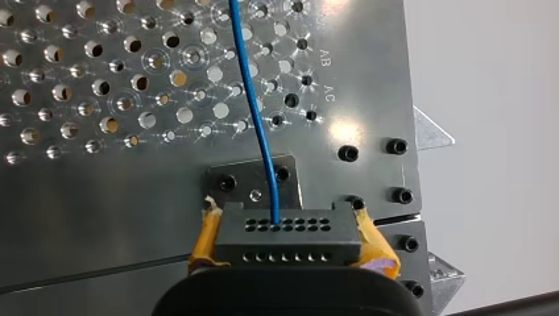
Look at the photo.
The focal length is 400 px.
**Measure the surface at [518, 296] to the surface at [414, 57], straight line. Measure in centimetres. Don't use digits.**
Twenty centimetres

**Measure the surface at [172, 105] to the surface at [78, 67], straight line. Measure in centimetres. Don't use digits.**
Five centimetres

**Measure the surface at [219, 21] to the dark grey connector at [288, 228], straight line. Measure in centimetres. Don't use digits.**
Fourteen centimetres

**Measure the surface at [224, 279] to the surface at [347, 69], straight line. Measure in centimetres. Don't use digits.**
Eighteen centimetres

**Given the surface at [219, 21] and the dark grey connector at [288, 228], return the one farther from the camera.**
The surface at [219, 21]

